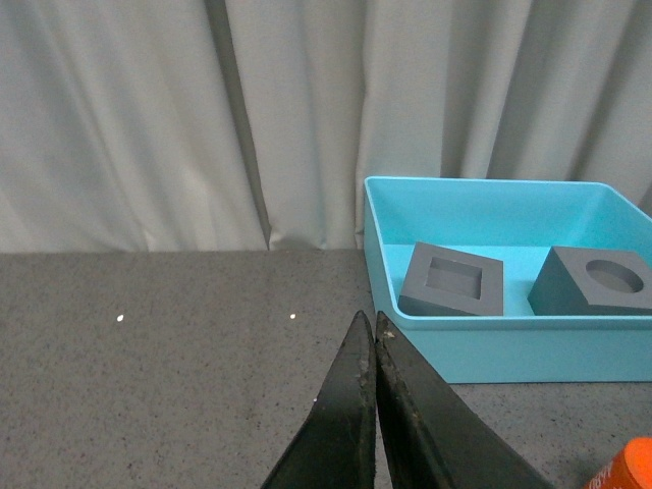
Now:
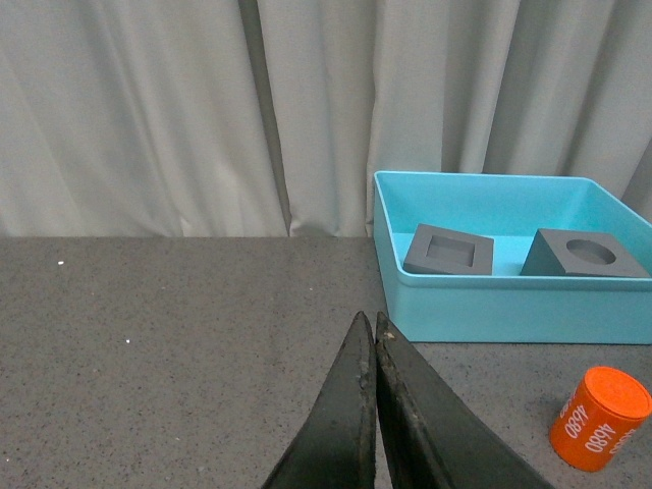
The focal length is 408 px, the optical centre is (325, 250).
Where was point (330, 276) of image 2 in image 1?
[315, 299]
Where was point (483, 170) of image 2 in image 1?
[488, 173]
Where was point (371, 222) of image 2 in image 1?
[361, 232]
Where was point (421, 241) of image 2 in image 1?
[419, 266]
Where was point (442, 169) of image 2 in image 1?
[442, 172]
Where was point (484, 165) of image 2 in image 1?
[489, 167]
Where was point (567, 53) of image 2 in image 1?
[589, 41]
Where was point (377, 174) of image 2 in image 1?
[367, 180]
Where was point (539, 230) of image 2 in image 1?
[553, 248]
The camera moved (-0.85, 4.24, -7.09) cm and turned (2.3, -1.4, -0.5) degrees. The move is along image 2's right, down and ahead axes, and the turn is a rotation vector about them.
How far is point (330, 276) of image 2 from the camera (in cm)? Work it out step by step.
Match in image 1: (315, 299)
Lens distortion: small
Without the rotation = (315, 299) rotated by (-2.3, 1.4, 0.5) degrees = (324, 316)
Disparity in y = 316 − 276 = 40 px
Pixels from centre = 316 − 250 = 66 px
Depth = (focal length × move down − pixels from centre × move ahead) / disparity = (408 × 4.24 − 66 × (-7.09)) / 40 = (1729.92 − (-467.94)) / 40 = 2197.86 / 40 = 54.9 cm
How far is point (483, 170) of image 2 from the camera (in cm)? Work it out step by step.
Match in image 1: (488, 173)
Lens distortion: small
Without the rotation = (488, 173) rotated by (-2.3, 1.4, 0.5) degrees = (499, 191)
Disparity in y = 191 − 170 = 21 px
Pixels from centre = 191 − 250 = -59 px
Depth = (focal length × move down − pixels from centre × move ahead) / disparity = (408 × 4.24 − (-59) × (-7.09)) / 21 = (1729.92 − 418.31) / 21 = 1311.61 / 21 = 62.5 cm
